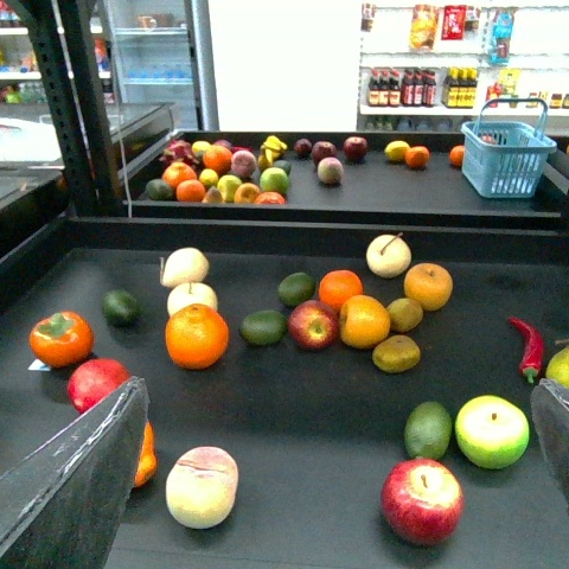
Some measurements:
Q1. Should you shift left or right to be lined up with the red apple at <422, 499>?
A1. The red apple at <422, 499>? right.

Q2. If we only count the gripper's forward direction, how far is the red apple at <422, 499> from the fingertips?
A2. 9.1 inches forward.

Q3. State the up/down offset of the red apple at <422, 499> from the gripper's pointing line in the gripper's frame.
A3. 13.9 inches down in the wrist view.

